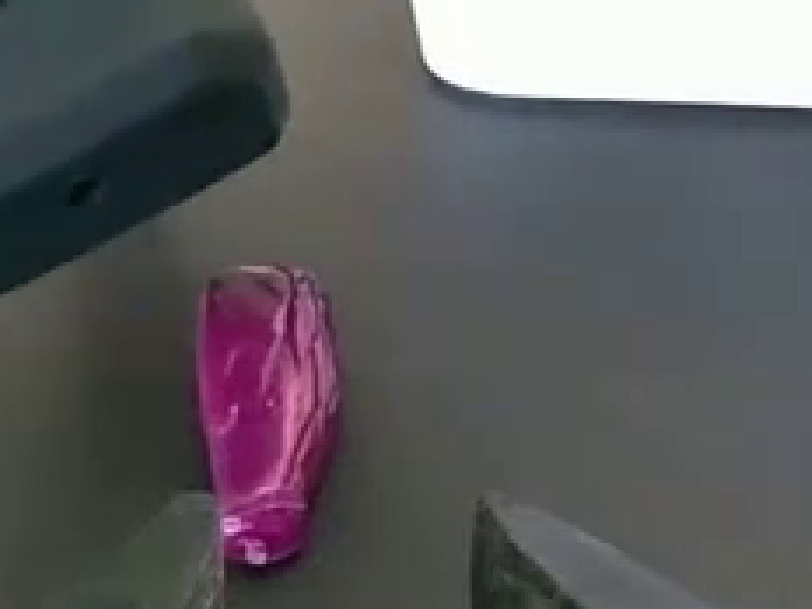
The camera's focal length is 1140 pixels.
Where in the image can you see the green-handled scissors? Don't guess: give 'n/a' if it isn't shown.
n/a
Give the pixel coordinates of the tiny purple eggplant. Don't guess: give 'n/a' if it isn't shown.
<274, 414>
